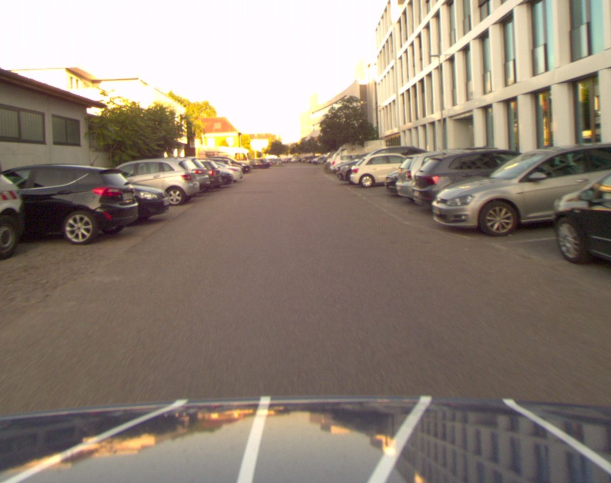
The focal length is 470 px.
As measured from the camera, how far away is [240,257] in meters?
7.88

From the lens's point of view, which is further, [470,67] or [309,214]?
[470,67]

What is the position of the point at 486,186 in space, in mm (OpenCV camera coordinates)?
(3342, -1073, 9149)

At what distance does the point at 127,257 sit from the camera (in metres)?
7.94

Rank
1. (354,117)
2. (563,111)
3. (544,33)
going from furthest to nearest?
(354,117)
(544,33)
(563,111)

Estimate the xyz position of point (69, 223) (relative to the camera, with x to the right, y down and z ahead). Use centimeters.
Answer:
(-418, -31, 810)

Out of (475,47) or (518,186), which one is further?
(475,47)

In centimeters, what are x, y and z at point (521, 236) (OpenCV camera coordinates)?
(391, -16, 920)

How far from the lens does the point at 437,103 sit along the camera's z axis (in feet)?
102

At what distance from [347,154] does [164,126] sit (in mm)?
17189

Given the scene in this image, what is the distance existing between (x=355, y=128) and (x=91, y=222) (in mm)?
32146

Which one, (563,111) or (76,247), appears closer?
(76,247)

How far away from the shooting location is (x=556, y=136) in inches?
629

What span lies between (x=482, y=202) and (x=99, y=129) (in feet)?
50.6

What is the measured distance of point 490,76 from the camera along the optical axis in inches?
874

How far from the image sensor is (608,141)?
13.2m

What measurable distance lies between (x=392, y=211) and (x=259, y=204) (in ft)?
15.0

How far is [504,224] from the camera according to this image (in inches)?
340

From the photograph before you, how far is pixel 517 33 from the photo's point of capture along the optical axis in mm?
17797

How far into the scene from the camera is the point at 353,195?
18613mm

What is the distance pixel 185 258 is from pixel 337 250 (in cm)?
259

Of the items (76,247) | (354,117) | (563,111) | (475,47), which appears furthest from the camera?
(354,117)

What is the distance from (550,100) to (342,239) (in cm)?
1203
